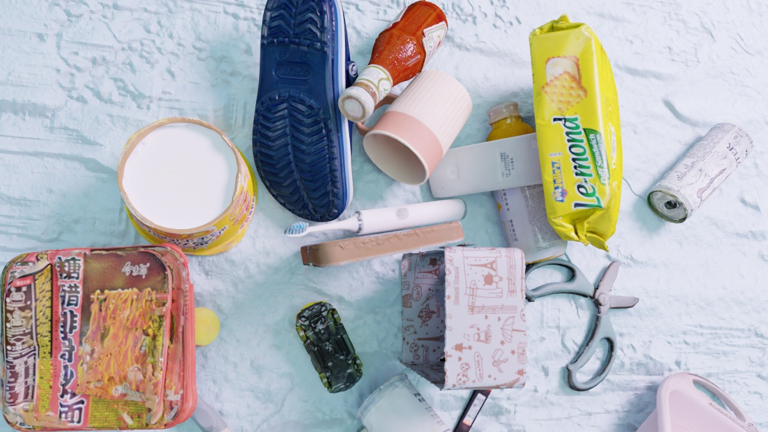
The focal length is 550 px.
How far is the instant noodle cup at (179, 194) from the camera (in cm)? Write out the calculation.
Edges: (117, 186), (257, 186)
Physical size ≈ 13.8 cm
Apparent size = 257 − 117 = 140 px
Depth = focal length × physical size ÷ apparent size = 550 × 13.8 ÷ 140 = 54.2 cm
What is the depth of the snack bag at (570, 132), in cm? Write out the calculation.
Edges: (565, 14), (588, 244)
Physical size ≈ 25.5 cm
Apparent size = √((588 − 565)² + (244 − 14)²) = 231 px
Depth = focal length × physical size ÷ apparent size = 550 × 25.5 ÷ 231 = 60.7 cm
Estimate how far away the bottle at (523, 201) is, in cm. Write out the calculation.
Edges: (496, 104), (541, 261)
Physical size ≈ 19.3 cm
Apparent size = √((541 − 496)² + (261 − 104)²) = 163 px
Depth = focal length × physical size ÷ apparent size = 550 × 19.3 ÷ 163 = 65.1 cm
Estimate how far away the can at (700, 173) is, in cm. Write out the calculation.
Edges: (742, 129), (658, 215)
Physical size ≈ 15.7 cm
Apparent size = √((742 − 658)² + (215 − 129)²) = 120 px
Depth = focal length × physical size ÷ apparent size = 550 × 15.7 ÷ 120 = 72.0 cm
